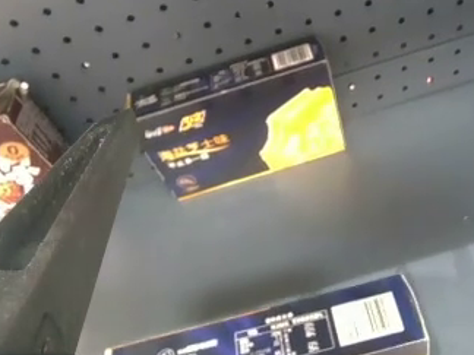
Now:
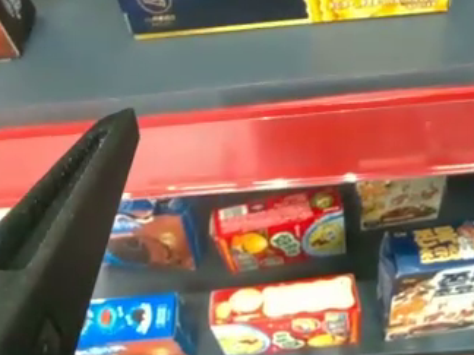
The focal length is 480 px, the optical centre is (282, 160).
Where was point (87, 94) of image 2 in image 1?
out of view
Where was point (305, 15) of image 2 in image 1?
out of view
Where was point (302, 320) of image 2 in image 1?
out of view
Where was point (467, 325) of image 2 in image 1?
out of view
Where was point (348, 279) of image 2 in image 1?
out of view
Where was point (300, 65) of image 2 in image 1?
out of view
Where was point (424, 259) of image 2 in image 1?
out of view
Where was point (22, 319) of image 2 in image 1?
on the gripper
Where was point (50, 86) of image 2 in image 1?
out of view
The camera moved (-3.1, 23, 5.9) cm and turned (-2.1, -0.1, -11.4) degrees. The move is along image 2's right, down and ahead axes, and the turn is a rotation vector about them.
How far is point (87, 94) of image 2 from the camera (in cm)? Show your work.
In image 1: out of view, so can't triangulate
Estimated depth ≈ 23.3 cm
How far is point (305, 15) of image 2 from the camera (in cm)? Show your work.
In image 1: out of view, so can't triangulate
Estimated depth ≈ 24.7 cm
